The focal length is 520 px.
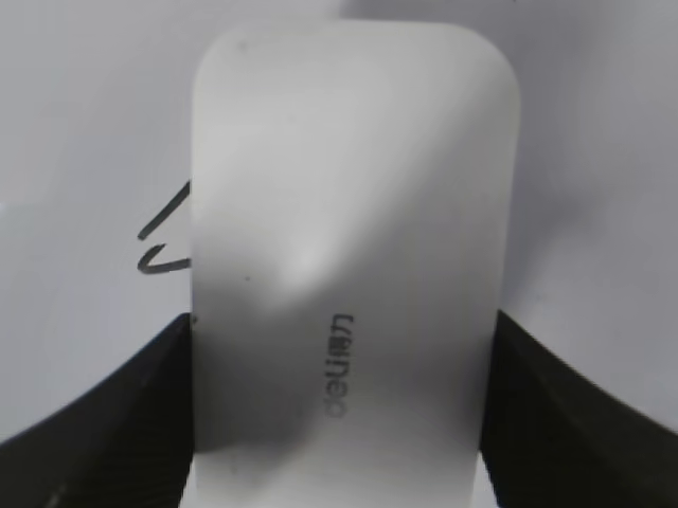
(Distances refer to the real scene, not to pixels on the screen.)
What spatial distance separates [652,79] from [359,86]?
13.2 cm

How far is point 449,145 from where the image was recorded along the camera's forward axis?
0.301ft

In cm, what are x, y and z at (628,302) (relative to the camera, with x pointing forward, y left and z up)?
(17.6, -9.6, -2.3)

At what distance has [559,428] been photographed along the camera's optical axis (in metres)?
0.075

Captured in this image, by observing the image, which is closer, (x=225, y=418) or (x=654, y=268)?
(x=225, y=418)

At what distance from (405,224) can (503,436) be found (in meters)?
0.044

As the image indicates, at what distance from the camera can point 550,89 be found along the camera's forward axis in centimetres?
17.5

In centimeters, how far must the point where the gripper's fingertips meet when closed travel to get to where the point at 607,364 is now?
10.8

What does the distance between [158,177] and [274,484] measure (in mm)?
123

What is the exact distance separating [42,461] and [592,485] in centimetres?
6.9

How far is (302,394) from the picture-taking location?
0.098 m

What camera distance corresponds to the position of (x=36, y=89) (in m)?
0.191

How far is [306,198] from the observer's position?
0.304 feet

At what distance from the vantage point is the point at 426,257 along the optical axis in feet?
0.310

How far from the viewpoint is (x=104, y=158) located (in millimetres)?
189

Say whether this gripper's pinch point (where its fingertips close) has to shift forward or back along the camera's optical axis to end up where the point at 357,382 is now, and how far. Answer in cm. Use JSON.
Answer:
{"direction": "back", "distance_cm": 2.3}

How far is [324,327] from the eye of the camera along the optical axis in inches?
3.78

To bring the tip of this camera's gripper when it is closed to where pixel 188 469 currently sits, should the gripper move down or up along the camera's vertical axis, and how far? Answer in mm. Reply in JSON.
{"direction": "down", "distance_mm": 21}

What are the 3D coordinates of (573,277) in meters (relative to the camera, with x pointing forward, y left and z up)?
(0.177, -0.078, -0.015)

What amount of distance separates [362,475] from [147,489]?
0.040 meters

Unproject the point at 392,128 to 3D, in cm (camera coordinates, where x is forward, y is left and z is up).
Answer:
(9.1, -0.9, 1.9)

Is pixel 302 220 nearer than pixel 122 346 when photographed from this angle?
Yes

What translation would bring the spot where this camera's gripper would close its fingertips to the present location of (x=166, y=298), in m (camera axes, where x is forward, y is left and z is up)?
(0.067, 0.062, 0.002)

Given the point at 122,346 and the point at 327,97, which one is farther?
the point at 122,346

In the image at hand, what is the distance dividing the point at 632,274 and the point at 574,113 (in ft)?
0.188
